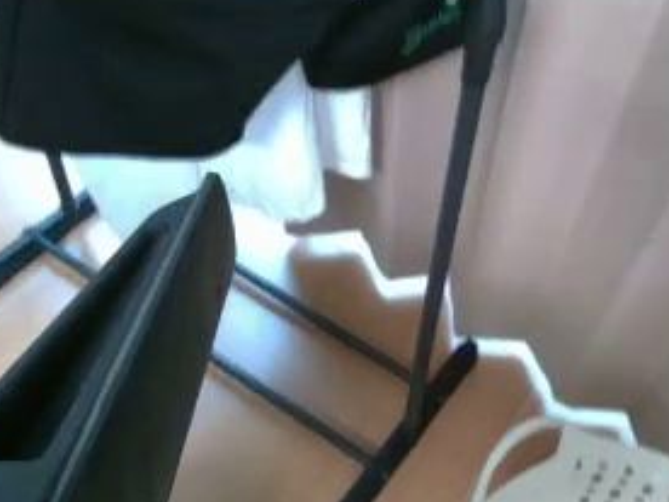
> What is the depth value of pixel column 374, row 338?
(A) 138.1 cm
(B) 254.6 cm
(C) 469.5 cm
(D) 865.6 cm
A
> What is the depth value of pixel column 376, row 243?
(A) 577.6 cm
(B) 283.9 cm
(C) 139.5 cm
C
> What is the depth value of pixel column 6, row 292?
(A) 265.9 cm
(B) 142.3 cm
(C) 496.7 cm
B
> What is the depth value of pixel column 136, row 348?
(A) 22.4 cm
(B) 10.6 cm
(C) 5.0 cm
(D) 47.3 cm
B
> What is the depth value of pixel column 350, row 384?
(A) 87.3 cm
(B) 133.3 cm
B
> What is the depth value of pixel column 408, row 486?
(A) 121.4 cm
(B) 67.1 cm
A
